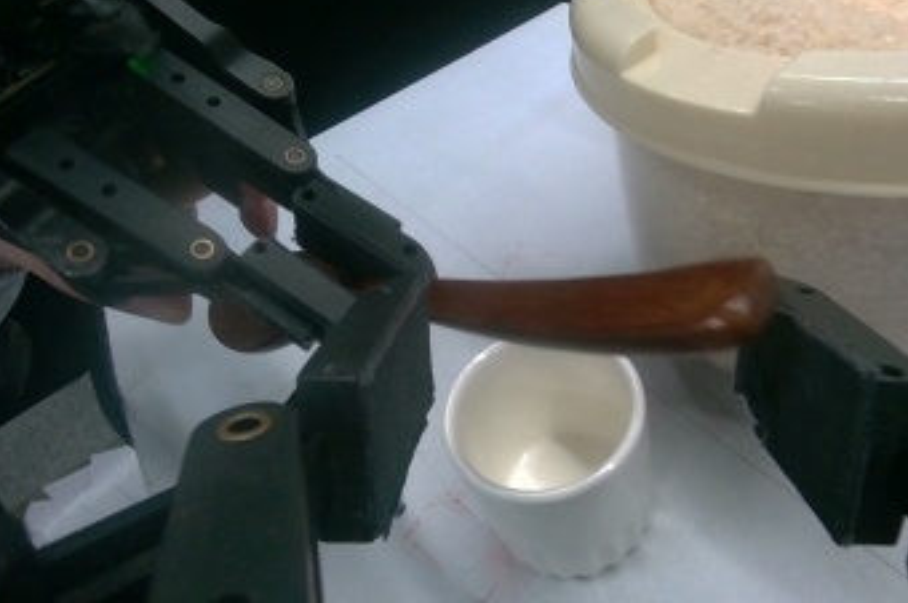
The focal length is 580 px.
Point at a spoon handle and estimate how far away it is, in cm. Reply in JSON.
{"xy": [693, 308], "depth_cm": 8.0}
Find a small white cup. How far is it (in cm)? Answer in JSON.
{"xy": [543, 420], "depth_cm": 22.8}
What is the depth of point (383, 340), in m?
0.077
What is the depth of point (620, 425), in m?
0.202
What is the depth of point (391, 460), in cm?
7.6
